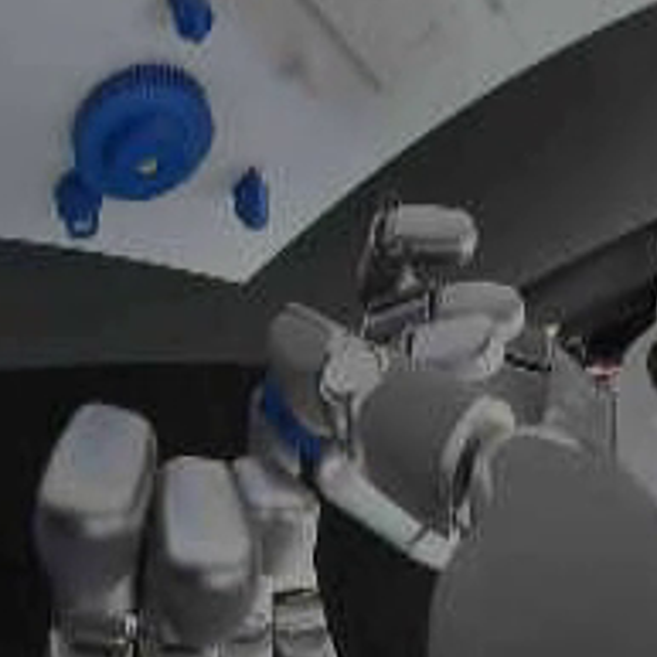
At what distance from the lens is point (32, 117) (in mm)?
167

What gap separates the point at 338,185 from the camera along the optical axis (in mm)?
306

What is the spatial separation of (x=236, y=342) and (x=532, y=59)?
345 millimetres

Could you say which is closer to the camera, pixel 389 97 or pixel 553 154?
pixel 389 97

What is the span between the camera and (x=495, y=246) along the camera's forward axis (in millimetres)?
509

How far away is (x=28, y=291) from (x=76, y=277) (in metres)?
0.03

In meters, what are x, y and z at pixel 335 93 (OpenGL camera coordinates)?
(0.002, 0.098, -0.234)

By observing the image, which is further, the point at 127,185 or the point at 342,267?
the point at 342,267

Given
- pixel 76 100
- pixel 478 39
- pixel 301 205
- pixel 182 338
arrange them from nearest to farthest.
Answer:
pixel 76 100
pixel 478 39
pixel 301 205
pixel 182 338

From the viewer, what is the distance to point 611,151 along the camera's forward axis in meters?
0.37

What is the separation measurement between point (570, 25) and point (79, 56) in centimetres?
23.6

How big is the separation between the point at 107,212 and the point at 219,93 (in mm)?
81

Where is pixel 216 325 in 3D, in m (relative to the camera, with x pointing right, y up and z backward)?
(-0.103, 0.005, -0.424)

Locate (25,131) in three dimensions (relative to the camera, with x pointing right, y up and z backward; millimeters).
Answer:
(-124, 74, -170)

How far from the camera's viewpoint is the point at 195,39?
0.16m

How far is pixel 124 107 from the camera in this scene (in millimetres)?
173

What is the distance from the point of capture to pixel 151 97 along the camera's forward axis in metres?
0.18

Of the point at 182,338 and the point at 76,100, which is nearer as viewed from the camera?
the point at 76,100

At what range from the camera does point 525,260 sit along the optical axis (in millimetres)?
580

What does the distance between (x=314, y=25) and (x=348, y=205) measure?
0.15 meters

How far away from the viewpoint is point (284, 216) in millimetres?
313

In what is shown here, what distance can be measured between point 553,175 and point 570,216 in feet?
0.39

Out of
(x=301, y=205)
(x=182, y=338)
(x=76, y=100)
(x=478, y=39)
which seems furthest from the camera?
(x=182, y=338)
